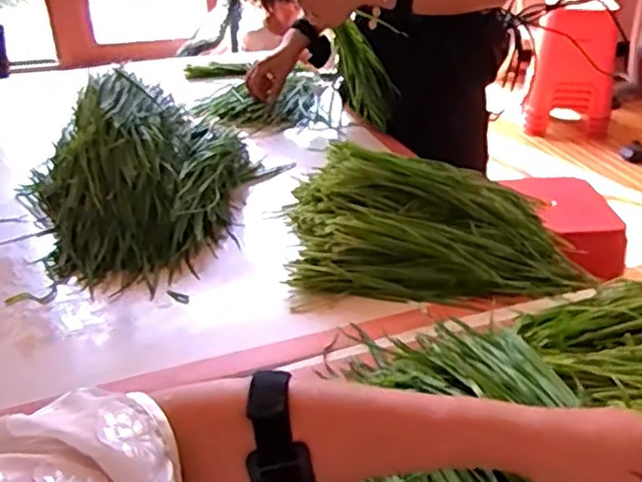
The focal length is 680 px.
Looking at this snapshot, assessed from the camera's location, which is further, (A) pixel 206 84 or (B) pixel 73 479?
(A) pixel 206 84

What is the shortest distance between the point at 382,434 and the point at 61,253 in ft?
1.870

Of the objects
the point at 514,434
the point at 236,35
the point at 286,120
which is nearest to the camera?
the point at 514,434

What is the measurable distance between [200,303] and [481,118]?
0.733 meters

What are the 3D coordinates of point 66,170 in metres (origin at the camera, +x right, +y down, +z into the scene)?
(-0.335, -0.093, 0.892)

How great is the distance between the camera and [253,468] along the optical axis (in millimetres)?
386

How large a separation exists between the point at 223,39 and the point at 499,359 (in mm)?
1893

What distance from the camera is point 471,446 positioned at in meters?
0.376

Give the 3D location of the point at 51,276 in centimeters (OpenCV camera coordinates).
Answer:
(-32.1, 4.2, 80.6)

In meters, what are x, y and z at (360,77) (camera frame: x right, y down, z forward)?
(0.068, -0.279, 1.158)

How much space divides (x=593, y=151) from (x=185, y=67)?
6.061ft

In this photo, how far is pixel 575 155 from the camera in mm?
2770

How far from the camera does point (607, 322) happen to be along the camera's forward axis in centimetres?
61.9

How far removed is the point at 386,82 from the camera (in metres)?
1.127

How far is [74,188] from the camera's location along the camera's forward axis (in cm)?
86.3

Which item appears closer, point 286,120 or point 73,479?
point 73,479

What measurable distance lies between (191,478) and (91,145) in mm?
577

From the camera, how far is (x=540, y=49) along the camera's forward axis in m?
2.725

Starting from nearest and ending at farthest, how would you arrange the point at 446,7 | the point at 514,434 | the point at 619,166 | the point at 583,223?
the point at 514,434
the point at 446,7
the point at 583,223
the point at 619,166

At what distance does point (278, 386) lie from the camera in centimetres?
40.2

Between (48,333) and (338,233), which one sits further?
(338,233)

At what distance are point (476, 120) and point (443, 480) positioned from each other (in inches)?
35.94

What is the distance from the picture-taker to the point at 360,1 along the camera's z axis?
3.432 ft
